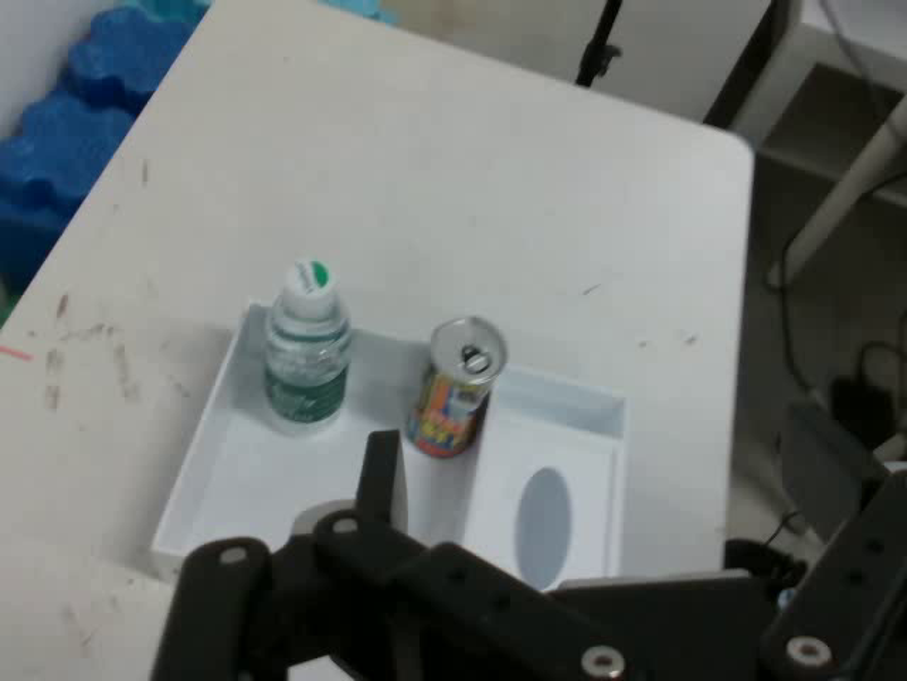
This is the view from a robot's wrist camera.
* **the colourful drink can seen at 454,390 grasp width:** 1.8 in
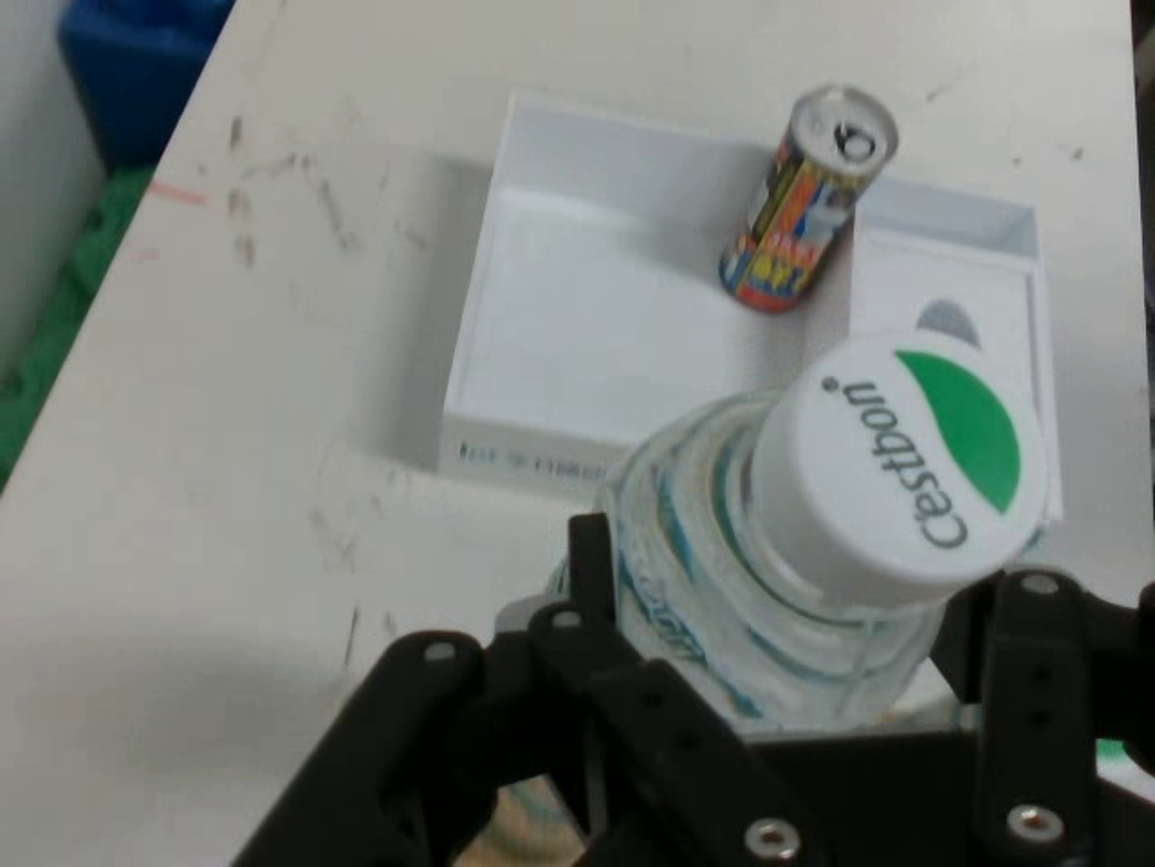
* **the can seen at 803,199 grasp width:** 1.9 in
